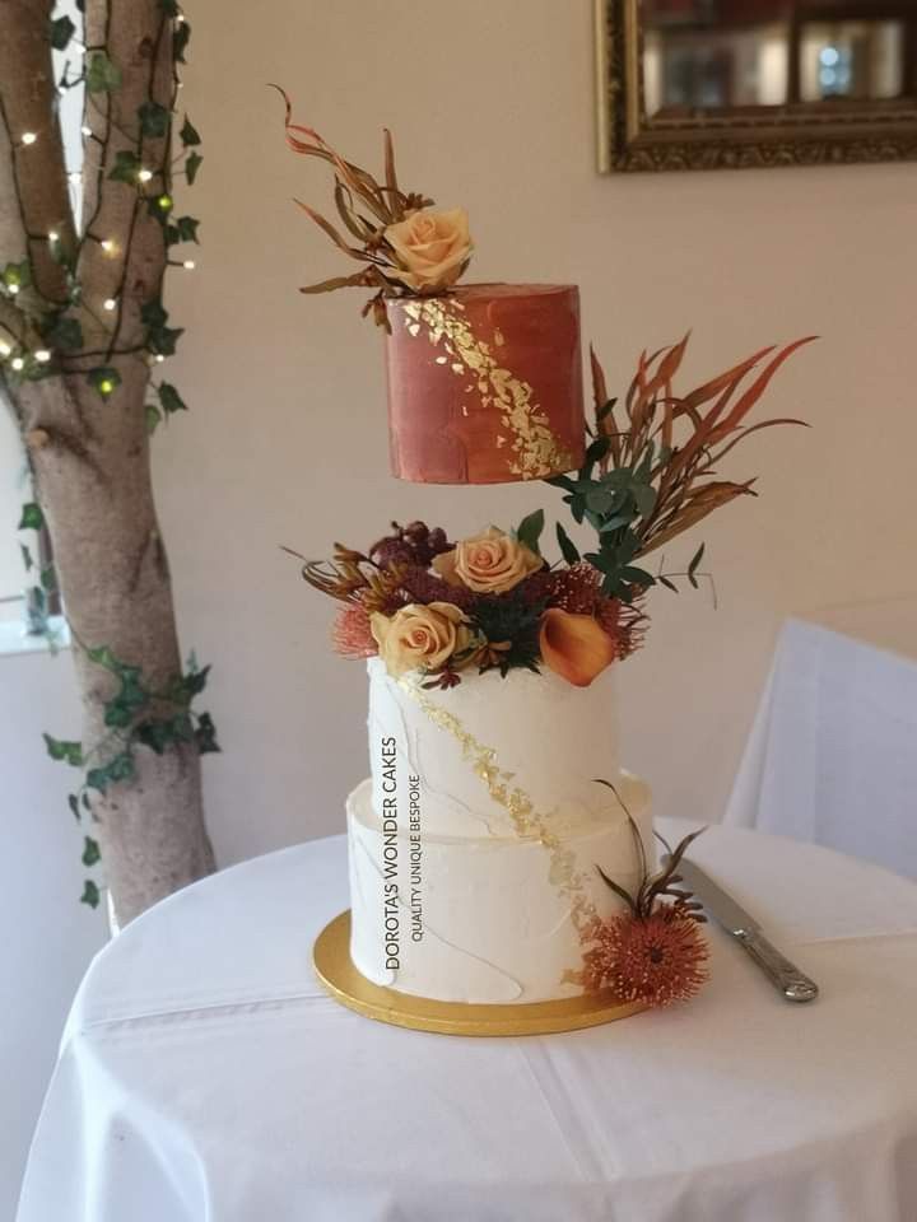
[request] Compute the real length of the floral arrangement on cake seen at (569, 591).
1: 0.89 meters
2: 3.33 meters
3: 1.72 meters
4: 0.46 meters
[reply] 4
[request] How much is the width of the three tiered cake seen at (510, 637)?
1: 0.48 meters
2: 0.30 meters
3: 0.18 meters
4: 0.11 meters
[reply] 2
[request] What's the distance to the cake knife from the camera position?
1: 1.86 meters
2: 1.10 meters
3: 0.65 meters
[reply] 1
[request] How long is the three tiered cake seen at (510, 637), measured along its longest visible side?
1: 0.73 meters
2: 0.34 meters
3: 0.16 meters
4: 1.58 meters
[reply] 1
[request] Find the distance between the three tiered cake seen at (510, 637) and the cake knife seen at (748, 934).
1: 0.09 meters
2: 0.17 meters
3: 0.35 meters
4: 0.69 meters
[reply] 3
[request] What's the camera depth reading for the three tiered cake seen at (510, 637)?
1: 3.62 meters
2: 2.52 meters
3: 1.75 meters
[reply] 3
